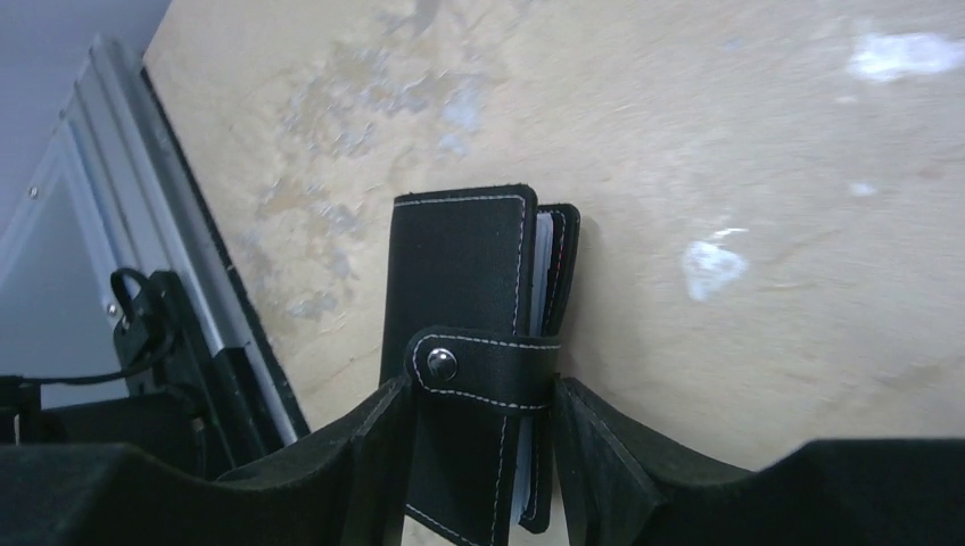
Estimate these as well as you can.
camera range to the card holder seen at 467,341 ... 133 millimetres.
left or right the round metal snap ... Left.
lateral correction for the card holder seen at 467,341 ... Left 4 millimetres.
